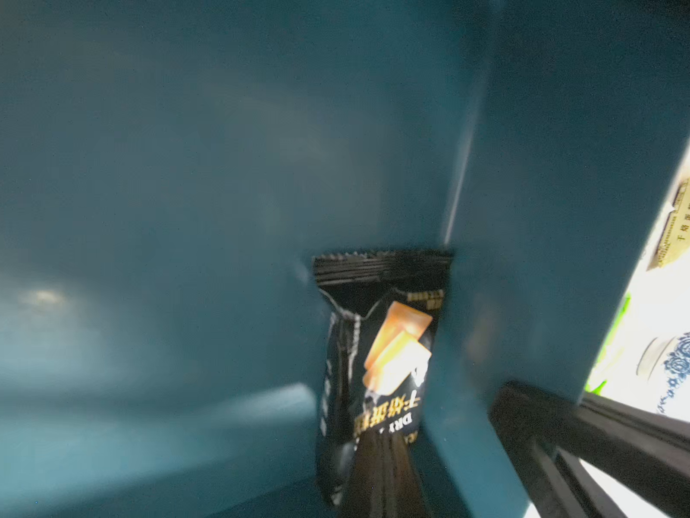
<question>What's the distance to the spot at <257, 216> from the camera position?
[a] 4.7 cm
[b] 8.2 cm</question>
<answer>[b] 8.2 cm</answer>
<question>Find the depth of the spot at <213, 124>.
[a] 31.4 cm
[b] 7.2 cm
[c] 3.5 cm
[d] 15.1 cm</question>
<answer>[b] 7.2 cm</answer>
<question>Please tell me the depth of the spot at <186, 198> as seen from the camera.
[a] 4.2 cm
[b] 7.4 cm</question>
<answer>[b] 7.4 cm</answer>
